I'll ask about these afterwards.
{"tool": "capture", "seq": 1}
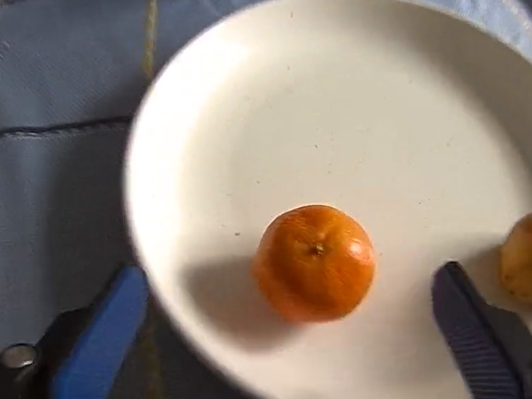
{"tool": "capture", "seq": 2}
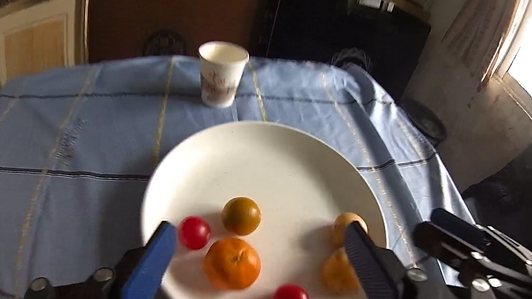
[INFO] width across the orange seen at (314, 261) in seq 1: 0.047 metres
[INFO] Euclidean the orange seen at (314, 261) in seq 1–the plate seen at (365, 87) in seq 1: 0.142 metres
